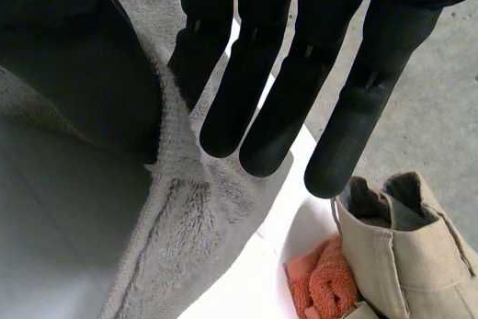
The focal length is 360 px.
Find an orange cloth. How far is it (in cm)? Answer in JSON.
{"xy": [324, 290], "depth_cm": 27.5}
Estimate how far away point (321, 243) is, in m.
0.40
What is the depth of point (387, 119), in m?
0.59
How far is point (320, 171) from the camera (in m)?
0.12
